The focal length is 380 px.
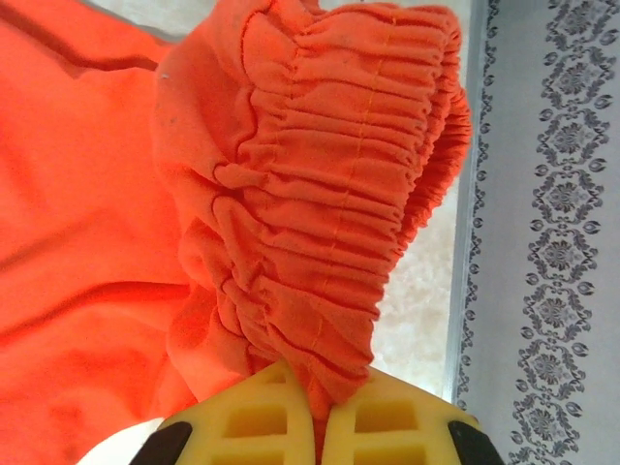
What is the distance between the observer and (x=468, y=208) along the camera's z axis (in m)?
0.476

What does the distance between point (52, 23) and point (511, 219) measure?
1.517 ft

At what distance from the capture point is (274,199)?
0.285 feet

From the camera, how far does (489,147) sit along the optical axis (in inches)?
18.20

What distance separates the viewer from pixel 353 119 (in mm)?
79

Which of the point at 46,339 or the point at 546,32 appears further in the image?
the point at 546,32

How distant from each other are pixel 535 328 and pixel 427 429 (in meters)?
0.413

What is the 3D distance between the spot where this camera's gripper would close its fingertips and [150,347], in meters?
0.238

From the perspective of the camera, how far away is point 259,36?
0.087m

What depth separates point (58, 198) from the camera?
10.41 inches

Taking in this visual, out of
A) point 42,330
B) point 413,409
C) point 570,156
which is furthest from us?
point 570,156

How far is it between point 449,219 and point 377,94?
36.7cm

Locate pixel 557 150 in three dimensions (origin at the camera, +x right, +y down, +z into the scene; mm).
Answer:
(256, -89, 390)

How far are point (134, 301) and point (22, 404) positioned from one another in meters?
0.100

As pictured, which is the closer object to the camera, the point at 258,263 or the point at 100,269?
the point at 258,263

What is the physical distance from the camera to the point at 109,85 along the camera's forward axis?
270 mm

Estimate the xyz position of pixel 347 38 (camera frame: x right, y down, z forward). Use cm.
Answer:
(0.8, -4.1, 7.9)

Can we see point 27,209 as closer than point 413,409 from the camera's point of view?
No

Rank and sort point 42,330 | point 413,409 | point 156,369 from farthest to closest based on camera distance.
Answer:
point 156,369 > point 42,330 > point 413,409

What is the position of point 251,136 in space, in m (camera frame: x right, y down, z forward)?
(-0.014, -0.024, 0.092)

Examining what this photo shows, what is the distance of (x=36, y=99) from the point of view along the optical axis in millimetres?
260

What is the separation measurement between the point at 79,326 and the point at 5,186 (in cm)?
10.8

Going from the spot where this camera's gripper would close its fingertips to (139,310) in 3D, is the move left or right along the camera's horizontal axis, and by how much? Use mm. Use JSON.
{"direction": "left", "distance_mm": 125}

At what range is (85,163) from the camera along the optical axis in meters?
0.269

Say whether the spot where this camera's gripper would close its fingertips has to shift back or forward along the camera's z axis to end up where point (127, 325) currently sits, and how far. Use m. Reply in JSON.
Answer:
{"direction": "forward", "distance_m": 0.186}

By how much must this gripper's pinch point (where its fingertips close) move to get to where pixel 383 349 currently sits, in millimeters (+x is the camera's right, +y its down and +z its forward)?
(75, 81, 300)

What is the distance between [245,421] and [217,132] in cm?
6.8
